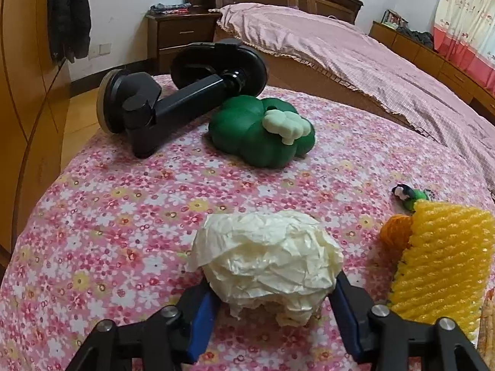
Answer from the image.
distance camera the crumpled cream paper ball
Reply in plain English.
The depth is 9.1 centimeters.
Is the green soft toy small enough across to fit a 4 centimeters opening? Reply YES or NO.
NO
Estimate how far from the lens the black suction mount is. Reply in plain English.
I'd say 16.1 centimeters.
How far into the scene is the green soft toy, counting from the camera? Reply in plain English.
Maybe 17.2 centimeters.
